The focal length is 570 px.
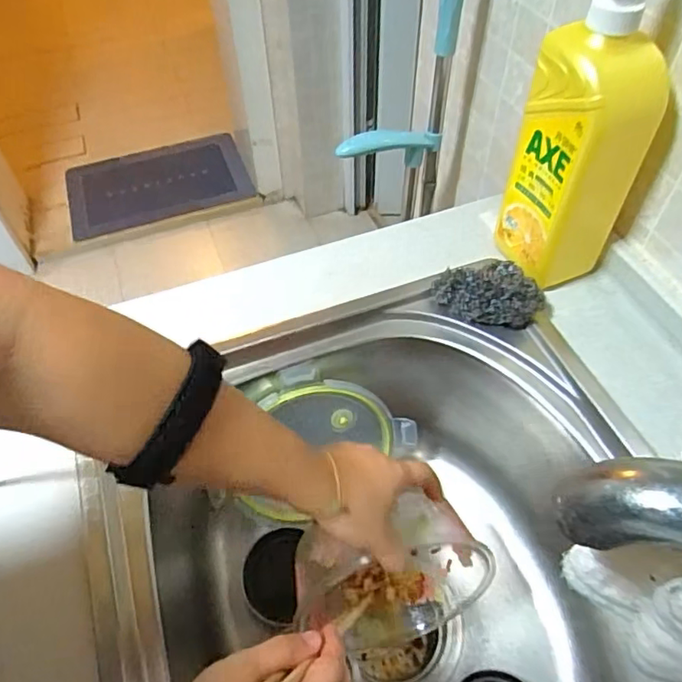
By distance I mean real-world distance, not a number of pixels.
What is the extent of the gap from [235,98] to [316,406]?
181.3 centimetres

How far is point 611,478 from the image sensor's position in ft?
0.635

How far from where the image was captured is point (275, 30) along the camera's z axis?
57.43 inches

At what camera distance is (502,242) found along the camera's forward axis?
1.857 feet

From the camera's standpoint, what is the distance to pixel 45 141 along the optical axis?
197.6 cm

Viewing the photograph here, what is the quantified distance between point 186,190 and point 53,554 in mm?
1593

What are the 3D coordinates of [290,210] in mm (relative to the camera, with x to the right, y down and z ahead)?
(-158, -408, 1775)

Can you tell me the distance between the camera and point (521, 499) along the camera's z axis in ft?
1.959

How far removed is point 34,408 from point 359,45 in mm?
1921

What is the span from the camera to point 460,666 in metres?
0.552

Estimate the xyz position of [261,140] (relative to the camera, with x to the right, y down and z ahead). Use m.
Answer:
(-0.233, -0.586, 1.646)

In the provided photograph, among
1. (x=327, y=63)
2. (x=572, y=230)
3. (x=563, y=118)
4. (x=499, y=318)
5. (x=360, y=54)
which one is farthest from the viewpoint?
(x=360, y=54)

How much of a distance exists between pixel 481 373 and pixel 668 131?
249 millimetres

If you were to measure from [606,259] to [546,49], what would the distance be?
21.3 cm

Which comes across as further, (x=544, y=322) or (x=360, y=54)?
(x=360, y=54)

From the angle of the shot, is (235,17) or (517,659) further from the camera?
(235,17)

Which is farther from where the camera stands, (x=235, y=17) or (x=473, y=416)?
(x=235, y=17)

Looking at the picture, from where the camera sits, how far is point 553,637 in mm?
554

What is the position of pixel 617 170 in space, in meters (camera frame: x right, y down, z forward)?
(0.251, -0.155, 0.520)

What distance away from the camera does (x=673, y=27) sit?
425mm

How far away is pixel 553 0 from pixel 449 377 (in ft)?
1.219

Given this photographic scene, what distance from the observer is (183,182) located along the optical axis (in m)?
1.827

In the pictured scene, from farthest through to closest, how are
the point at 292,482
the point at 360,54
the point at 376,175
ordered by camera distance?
the point at 360,54 > the point at 376,175 > the point at 292,482
